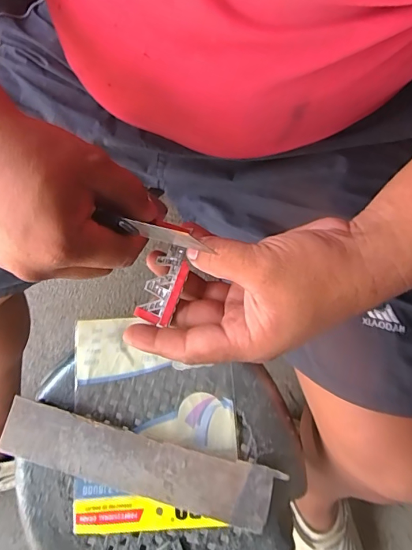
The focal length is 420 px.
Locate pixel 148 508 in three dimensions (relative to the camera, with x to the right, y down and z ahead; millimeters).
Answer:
(-66, 242, 498)

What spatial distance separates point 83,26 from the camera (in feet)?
0.871

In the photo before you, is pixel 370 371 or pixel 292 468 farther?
pixel 292 468

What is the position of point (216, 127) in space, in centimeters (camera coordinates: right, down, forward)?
(0.7, -11.8, 31.2)

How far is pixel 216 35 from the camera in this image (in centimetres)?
23.6

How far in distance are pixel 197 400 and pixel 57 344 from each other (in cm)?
51.0

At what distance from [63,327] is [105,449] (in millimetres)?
487

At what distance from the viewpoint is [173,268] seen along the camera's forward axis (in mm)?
307

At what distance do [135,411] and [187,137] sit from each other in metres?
0.324

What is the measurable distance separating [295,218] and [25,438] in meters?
0.373

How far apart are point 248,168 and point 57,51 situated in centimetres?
23.1

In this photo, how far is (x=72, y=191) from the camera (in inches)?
9.21

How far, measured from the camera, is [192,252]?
0.951 ft

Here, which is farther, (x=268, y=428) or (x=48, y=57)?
(x=268, y=428)

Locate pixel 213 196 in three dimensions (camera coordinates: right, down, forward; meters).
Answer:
(0.007, -0.091, 0.458)

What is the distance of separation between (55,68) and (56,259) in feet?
0.835

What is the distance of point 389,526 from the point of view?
3.152 ft

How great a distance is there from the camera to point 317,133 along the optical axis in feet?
1.122

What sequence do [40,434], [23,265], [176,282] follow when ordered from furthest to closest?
[40,434], [176,282], [23,265]

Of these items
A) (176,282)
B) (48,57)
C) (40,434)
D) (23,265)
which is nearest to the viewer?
(23,265)

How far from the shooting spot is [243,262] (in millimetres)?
259

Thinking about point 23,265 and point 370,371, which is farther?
point 370,371

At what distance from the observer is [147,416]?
0.507 m
